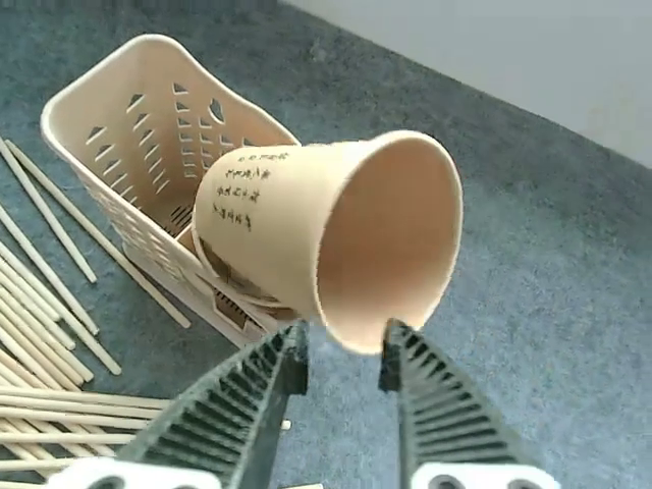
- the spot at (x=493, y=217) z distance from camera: 42.2 centimeters
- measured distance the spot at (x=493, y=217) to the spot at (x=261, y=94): 23.7 centimeters
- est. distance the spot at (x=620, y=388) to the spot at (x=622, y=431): 3.5 centimeters
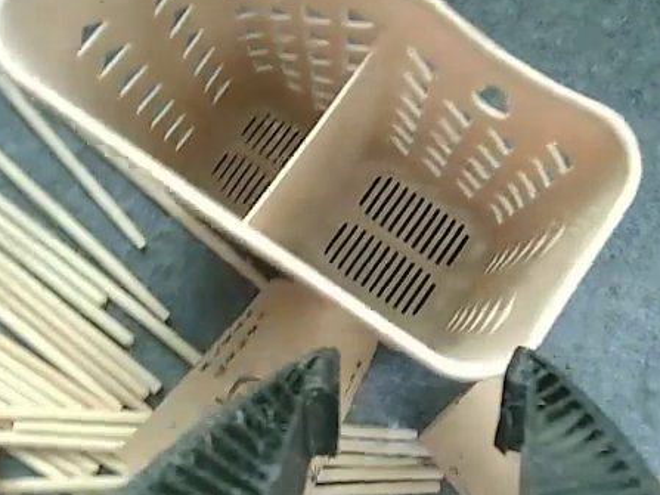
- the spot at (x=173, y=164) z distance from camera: 29.3 centimeters
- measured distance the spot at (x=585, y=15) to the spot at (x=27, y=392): 31.4 centimeters
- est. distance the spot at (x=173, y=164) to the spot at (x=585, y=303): 19.6 centimeters
